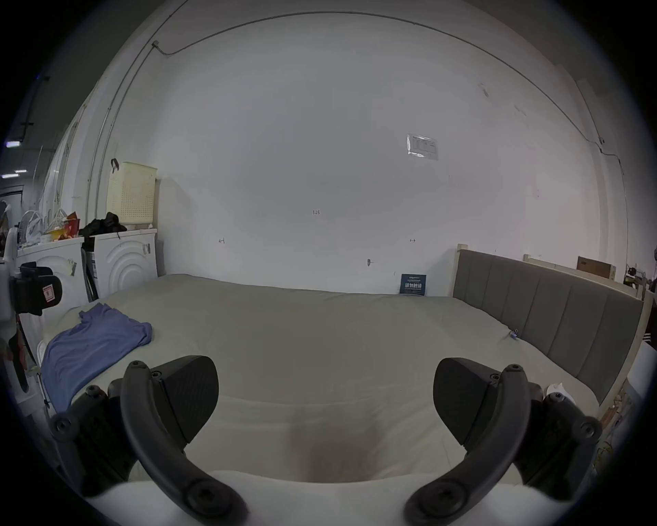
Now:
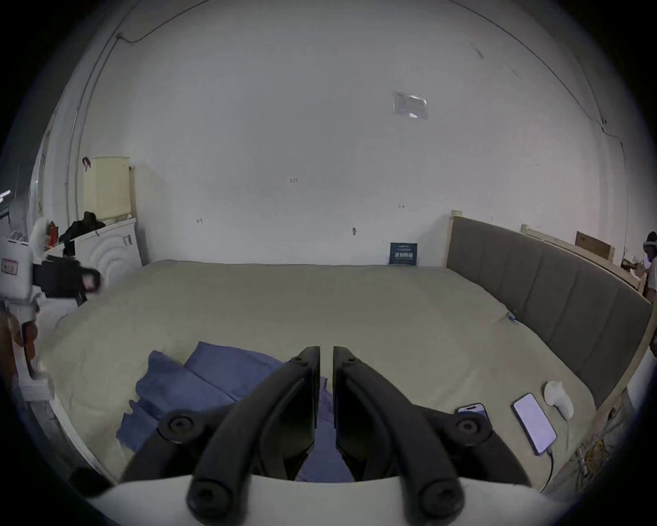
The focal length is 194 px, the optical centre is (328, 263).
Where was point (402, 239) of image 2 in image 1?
[413, 271]
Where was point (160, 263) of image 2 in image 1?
[175, 276]
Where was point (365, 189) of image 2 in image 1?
[379, 224]
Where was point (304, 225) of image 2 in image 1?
[322, 253]
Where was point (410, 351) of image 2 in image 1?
[424, 364]
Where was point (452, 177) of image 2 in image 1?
[458, 213]
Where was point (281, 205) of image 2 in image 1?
[301, 234]
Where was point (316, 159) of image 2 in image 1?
[336, 193]
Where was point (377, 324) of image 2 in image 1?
[392, 342]
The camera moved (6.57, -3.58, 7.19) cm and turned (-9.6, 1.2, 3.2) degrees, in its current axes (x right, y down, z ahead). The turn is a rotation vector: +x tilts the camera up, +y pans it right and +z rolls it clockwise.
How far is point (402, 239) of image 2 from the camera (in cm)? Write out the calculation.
Match in image 1: (413, 271)
Lens distortion: small
Corrected for the turn = (413, 271) rotated by (9.6, -1.2, -3.2) degrees = (408, 234)
Shift in x = 408 - 402 = 6 px, too small to triangulate
Depth by eye: about 109.6 cm
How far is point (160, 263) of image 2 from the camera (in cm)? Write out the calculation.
Match in image 1: (175, 276)
Lens distortion: too large to triangulate
Depth by eye: about 105.9 cm
